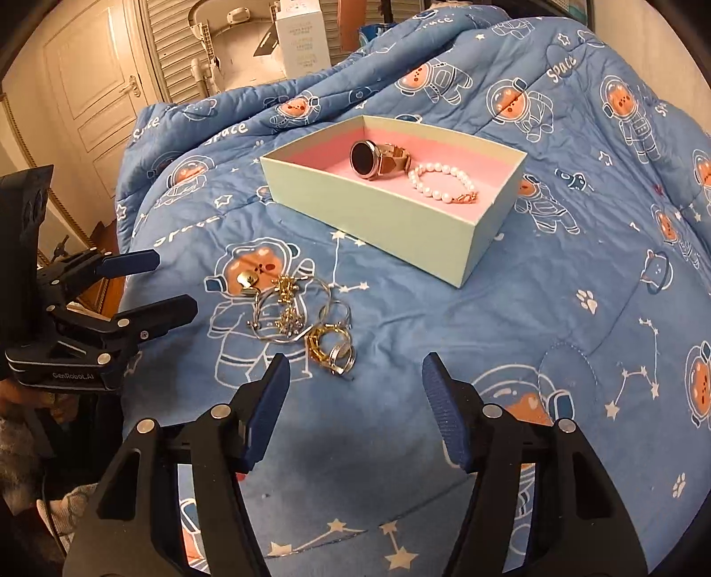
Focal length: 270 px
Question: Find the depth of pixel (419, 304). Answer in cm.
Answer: 15.9 centimetres

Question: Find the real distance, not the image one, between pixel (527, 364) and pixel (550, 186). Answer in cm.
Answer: 22.8 centimetres

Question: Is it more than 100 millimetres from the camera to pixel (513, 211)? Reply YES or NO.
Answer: YES

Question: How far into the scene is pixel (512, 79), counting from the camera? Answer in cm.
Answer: 24.9 centimetres

